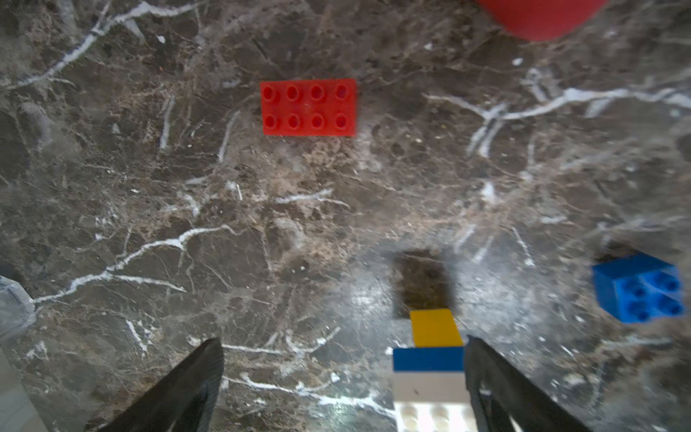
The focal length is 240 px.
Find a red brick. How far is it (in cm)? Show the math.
Location: (308, 108)
Opposite edges: (261, 110), (356, 107)
Size in pixels = sqrt((356 - 261)^2 + (110 - 107)^2) = 95 px
Real size ≈ 6.4 cm
Depth = focal length * real size / size in pixels = 240 * 6.4 / 95 = 16.2 cm
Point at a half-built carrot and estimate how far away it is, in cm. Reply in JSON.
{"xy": [430, 359], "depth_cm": 15.5}
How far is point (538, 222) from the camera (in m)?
0.170
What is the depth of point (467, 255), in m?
0.184
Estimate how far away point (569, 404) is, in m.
0.201
